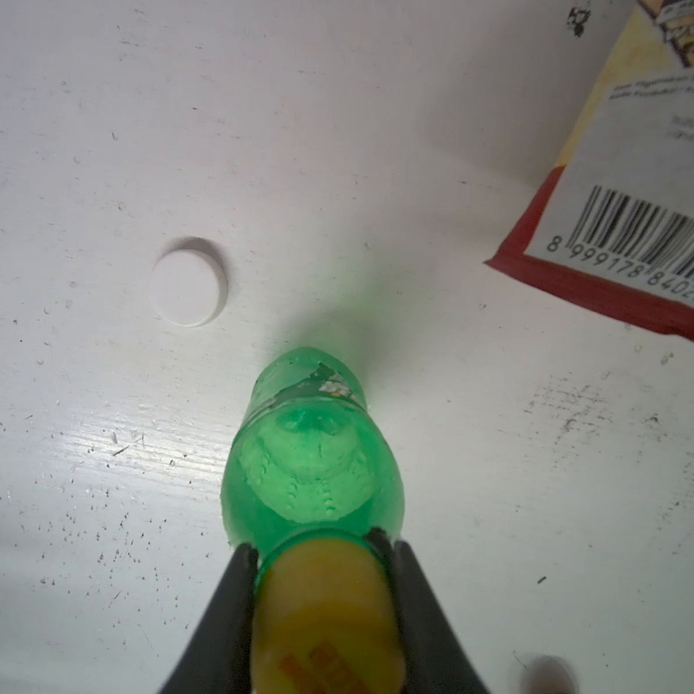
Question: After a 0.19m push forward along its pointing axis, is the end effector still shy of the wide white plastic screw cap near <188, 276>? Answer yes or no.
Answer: No

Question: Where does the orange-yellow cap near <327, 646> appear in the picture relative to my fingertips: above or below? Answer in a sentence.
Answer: The orange-yellow cap near <327, 646> appears below the fingertips in the picture.

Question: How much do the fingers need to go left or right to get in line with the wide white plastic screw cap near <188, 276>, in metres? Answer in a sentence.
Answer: For the fingers to line up with the wide white plastic screw cap near <188, 276>, the hand should shift 0.073m left.

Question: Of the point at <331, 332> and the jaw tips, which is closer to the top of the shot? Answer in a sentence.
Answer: The point at <331, 332> is closer to the top edge than the jaw tips.

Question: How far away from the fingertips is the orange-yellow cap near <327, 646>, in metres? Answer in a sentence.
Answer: The orange-yellow cap near <327, 646> sits 0.027m from the gripper's fingertips.

